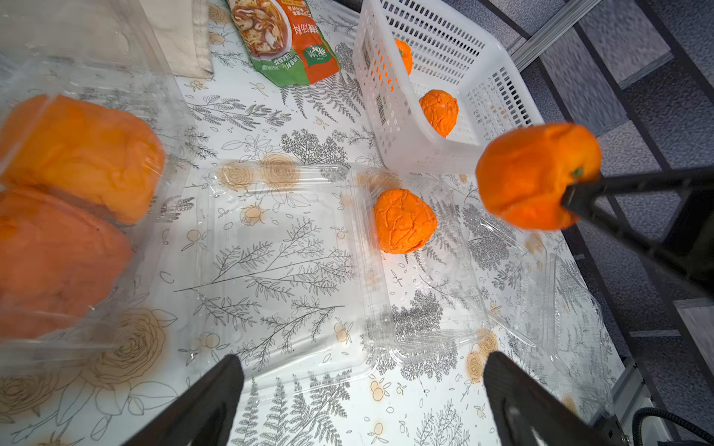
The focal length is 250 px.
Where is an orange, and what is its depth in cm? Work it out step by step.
Pixel: (405, 217)
Edge pixels: (376, 224), (435, 216)
Span in the image = sqrt((435 - 376)^2 + (224 - 216)^2) = 60 px
Actual span ≈ 6.2 cm
Distance from the camera = focal length * actual span / span in the image = 250 * 6.2 / 60 = 25.8 cm
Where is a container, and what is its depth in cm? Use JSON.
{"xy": [80, 50], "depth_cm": 19.8}
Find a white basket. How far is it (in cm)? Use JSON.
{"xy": [462, 61], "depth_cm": 47.8}
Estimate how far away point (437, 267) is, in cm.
32.8
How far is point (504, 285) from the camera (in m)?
0.390
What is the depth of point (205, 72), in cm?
25.1
